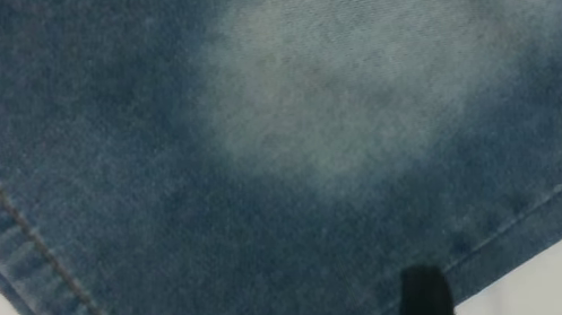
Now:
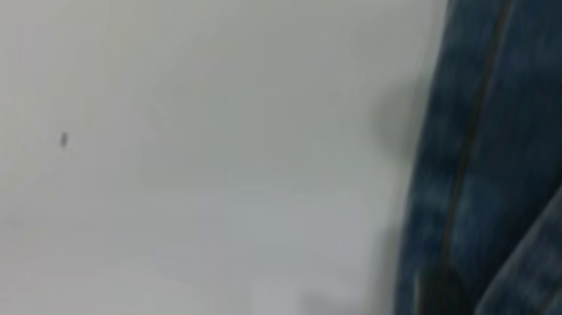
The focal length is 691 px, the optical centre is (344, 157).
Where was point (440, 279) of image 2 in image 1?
on the gripper
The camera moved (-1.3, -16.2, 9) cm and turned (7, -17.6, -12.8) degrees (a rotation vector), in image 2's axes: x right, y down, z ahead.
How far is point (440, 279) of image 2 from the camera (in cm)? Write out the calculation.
In image 1: it moves with the camera, so can't triangulate
Depth ≈ 11.9 cm
